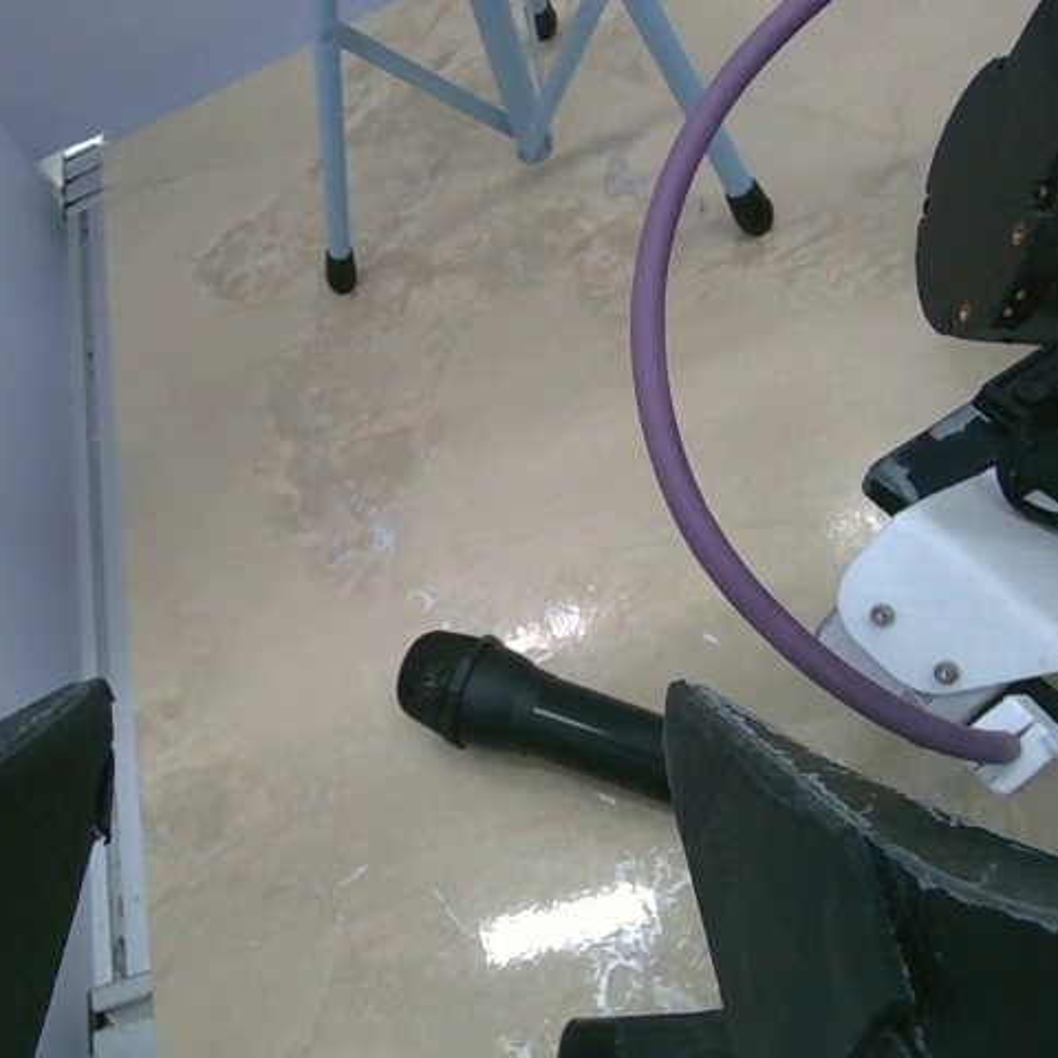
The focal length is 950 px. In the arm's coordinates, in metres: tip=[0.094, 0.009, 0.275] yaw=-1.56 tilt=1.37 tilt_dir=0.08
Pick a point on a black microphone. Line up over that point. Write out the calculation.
Black microphone: at (477, 693)
Where the gripper would land: (642, 917)
Offset right in the image ~ -0.052 m
Offset up in the image ~ 0.085 m
Image right, in the arm's axes = (cos(yaw), sin(yaw)) = (cos(-1.56), sin(-1.56)) = (0.011, -1.000)
Image up, in the arm's axes = (-sin(yaw), cos(yaw)) = (1.000, 0.011)
Move = offset right * image right + offset up * image up = -0.052 * (0.011, -1.000) + 0.085 * (1.000, 0.011) = (0.084, 0.053) m
Target = tip + move = (0.094, 0.009) + (0.084, 0.053) = (0.178, 0.062) m
Length of the move = sqrt(0.084**2 + 0.053**2) = 0.099 m
Lined up before moving (within 0.02 m)? 0.099 >= 0.02, so no
